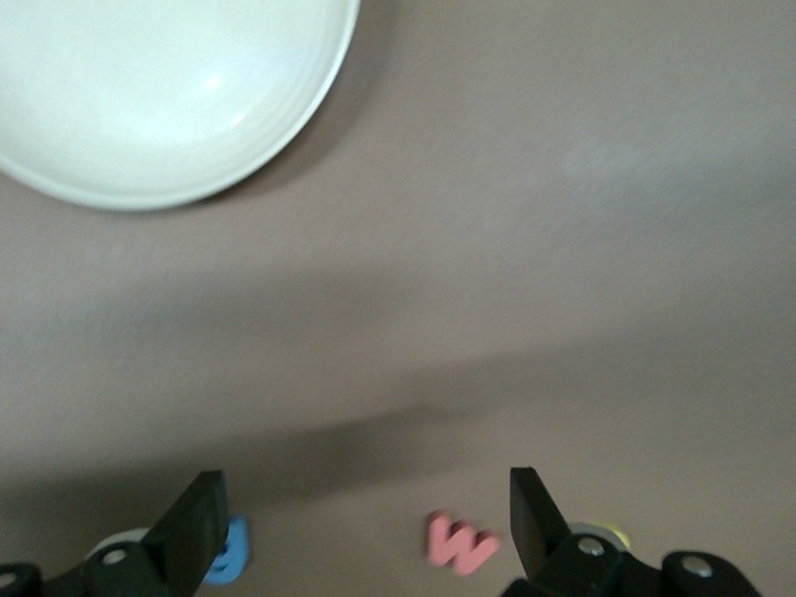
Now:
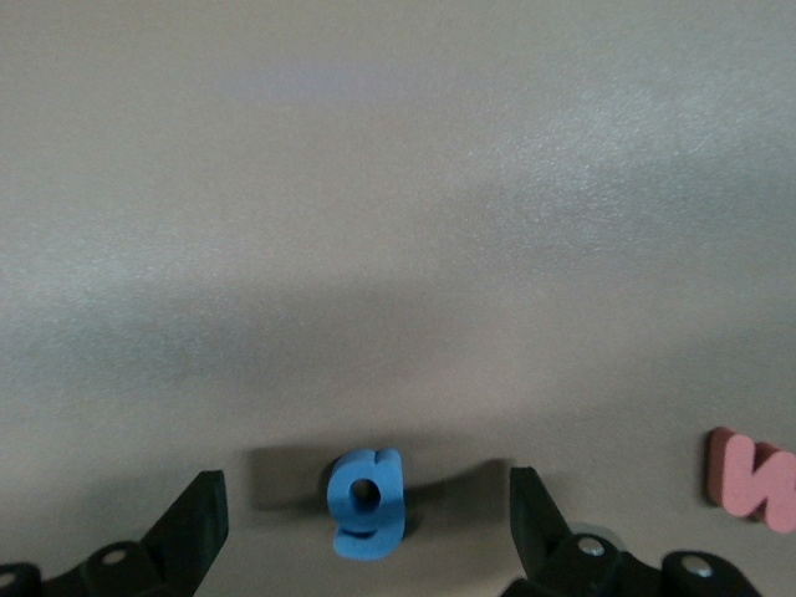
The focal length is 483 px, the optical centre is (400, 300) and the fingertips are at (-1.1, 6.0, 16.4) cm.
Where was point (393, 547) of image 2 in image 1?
[236, 576]
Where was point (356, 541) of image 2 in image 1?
[215, 572]
